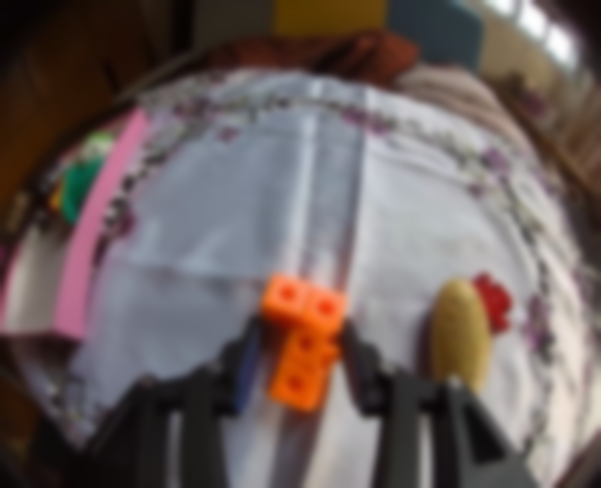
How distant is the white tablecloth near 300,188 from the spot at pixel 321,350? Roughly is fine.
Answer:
about 12 centimeters
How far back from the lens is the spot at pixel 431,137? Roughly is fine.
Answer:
about 21 centimeters
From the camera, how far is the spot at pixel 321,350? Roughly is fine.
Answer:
about 10 centimeters
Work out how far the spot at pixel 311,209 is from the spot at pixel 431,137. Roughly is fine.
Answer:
about 19 centimeters
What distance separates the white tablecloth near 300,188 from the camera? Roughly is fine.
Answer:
about 17 centimeters
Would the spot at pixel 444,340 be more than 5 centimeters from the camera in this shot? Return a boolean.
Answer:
true
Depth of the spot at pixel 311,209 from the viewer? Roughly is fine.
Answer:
about 16 centimeters
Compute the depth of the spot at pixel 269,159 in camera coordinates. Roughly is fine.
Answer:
about 18 centimeters
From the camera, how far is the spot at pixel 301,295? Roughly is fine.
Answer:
about 11 centimeters
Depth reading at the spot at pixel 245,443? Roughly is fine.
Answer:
about 9 centimeters
